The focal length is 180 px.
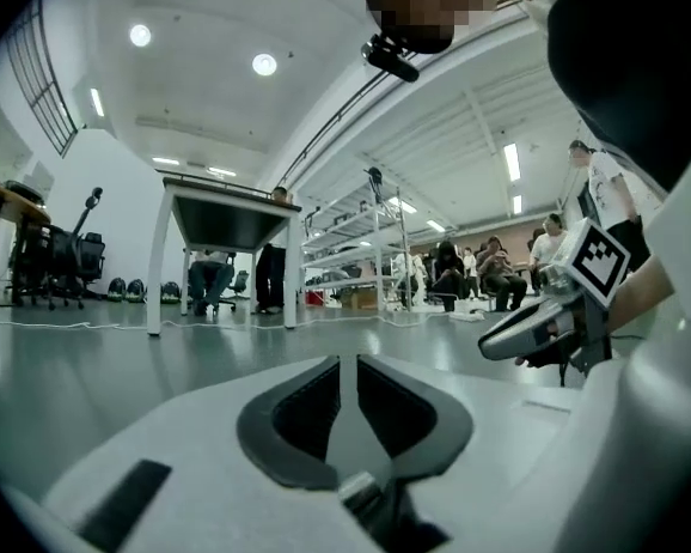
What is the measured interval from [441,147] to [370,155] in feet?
4.052

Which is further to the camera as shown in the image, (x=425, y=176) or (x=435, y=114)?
(x=425, y=176)

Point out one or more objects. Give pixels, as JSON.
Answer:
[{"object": "white table", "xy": [225, 225]}]

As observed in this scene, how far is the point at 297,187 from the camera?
3.469 meters

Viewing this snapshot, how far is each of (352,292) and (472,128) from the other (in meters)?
3.081

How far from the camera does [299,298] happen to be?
3043 mm

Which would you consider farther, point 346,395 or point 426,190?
point 426,190

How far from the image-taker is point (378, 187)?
1870 millimetres

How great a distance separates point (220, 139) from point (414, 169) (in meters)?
6.331

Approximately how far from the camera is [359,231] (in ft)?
8.541

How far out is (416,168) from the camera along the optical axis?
2.985 metres

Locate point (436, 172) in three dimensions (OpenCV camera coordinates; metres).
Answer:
(1.837, -2.054, 3.064)

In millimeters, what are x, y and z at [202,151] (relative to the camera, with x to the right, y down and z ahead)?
(-5291, -4599, 4711)

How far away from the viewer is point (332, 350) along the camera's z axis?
597 millimetres

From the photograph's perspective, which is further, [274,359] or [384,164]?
[384,164]

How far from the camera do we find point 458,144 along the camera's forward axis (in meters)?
2.259

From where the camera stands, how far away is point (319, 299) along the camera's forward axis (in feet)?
10.602

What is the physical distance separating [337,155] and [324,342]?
2.891m
